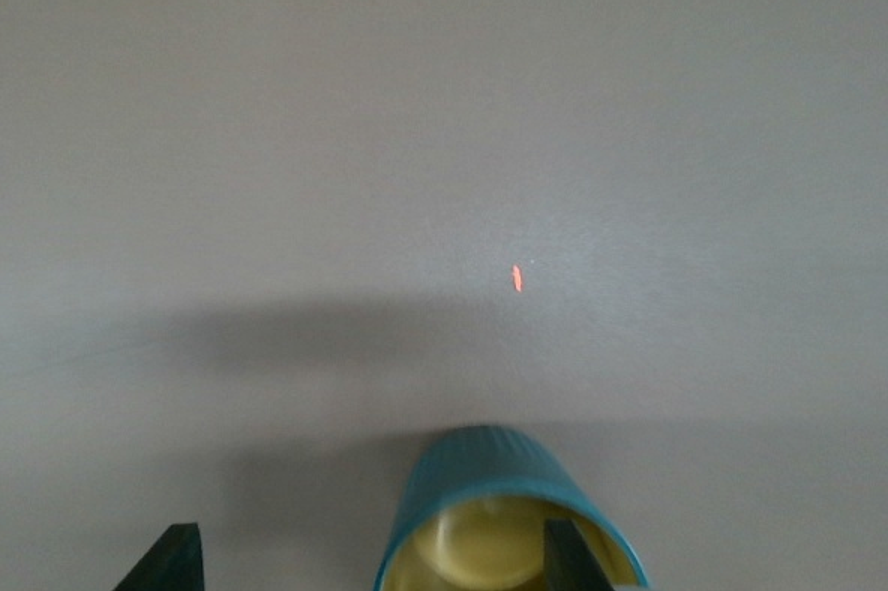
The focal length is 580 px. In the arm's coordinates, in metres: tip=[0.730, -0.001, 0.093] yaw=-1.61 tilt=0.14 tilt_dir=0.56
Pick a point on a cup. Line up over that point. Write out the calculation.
Cup: pixel (479, 561)
Where the gripper would land: (402, 454)
Offset right in the picture ~ 0.034 m
Offset up in the picture ~ -0.044 m
Picture right, in the arm's axes = (cos(yaw), sin(yaw)) = (cos(-1.61), sin(-1.61)) = (-0.039, -0.999)
Picture up, in the arm's axes = (-sin(yaw), cos(yaw)) = (0.999, -0.039)
Move = offset right * picture right + offset up * picture up = 0.034 * (-0.039, -0.999) + (-0.044) * (0.999, -0.039) = (-0.045, -0.032) m
Target = tip + move = (0.730, -0.001) + (-0.045, -0.032) = (0.685, -0.033) m
Distance to move = sqrt((-0.045)**2 + (-0.032)**2) = 0.055 m
Already lined up (within 0.02 m)? 0.055 >= 0.02, so no
